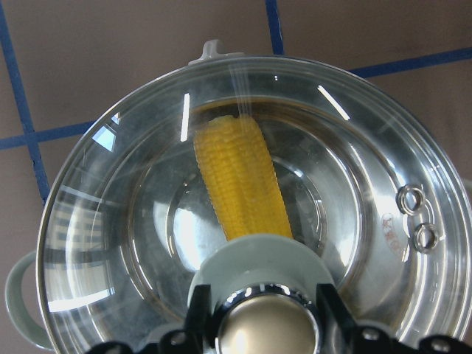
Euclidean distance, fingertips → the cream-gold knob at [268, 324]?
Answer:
27 mm.
